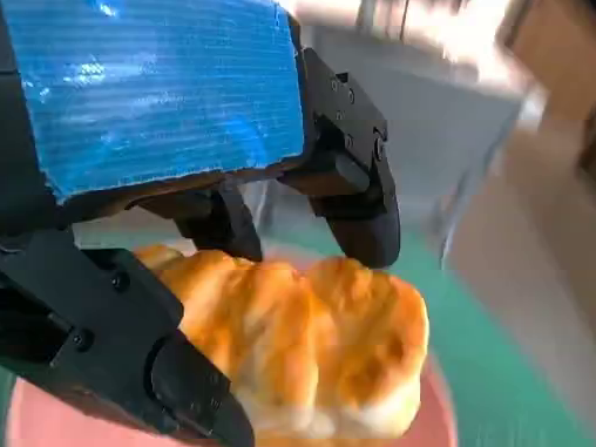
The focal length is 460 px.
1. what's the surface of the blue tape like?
shiny and wrinkled, with fine ridges
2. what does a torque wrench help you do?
tighten bolts to a set torque
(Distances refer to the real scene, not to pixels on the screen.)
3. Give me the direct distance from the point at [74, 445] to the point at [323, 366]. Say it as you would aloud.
Fifteen centimetres.
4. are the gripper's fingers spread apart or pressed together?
spread apart
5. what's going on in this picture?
a black robot hand with blue tape on it is reaching over a golden-brown piece of bread on a pink plate or dish, with a green surface underneath.
